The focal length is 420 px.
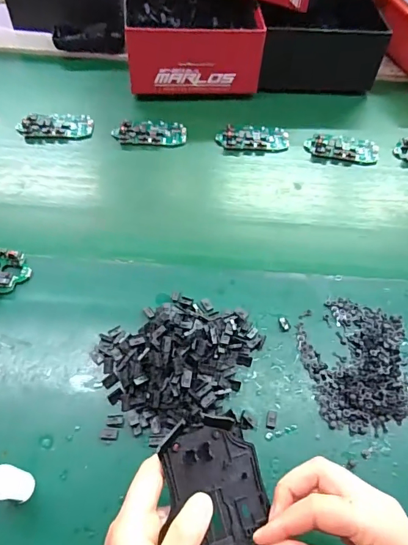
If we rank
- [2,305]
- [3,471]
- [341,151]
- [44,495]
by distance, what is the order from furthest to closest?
[341,151], [2,305], [44,495], [3,471]

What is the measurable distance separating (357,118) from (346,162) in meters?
0.11

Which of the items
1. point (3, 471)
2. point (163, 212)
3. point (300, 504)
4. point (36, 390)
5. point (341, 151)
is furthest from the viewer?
point (341, 151)

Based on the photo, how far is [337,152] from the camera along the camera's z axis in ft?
1.84

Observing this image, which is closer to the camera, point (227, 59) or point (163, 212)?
point (163, 212)

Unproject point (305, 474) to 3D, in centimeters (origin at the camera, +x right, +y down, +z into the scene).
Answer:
(6.8, 13.5, 27.8)

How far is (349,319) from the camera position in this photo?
416 millimetres

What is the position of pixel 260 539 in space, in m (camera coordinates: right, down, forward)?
(0.036, 0.169, 0.264)

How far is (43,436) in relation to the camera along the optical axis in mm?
346

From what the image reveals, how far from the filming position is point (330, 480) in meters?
0.27

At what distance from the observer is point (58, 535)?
314mm

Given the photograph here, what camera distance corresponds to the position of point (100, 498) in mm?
328

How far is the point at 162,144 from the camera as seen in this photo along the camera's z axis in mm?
563

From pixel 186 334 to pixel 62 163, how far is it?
0.30m

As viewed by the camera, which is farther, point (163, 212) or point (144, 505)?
point (163, 212)

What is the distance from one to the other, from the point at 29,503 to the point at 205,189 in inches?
14.49

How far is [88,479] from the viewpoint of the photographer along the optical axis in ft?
1.09

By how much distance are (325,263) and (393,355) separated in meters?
0.12

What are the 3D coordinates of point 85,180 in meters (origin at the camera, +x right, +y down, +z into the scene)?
(-0.148, -0.114, 0.526)

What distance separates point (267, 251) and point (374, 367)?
16.3cm

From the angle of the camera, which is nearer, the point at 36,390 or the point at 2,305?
the point at 36,390

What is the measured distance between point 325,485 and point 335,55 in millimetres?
592

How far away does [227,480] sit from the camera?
0.939 ft
